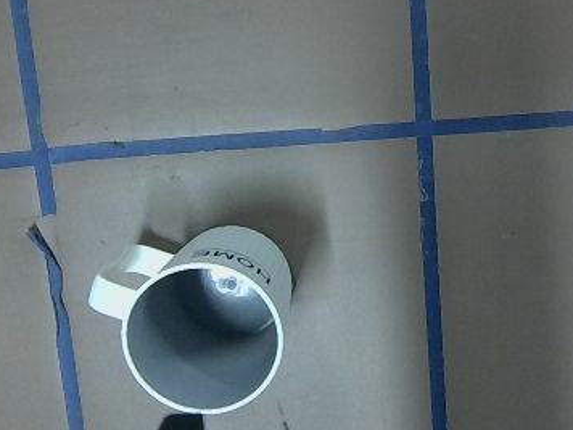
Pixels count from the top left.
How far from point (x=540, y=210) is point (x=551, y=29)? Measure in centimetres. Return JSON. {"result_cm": 11.4}
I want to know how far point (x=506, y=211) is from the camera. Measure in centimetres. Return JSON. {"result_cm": 46.6}
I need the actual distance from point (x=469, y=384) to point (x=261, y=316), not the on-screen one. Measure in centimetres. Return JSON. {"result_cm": 14.5}
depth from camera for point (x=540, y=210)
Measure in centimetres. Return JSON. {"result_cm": 46.4}
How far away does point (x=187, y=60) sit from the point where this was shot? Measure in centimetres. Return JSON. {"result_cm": 46.3}
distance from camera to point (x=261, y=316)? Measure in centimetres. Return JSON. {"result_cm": 49.5}
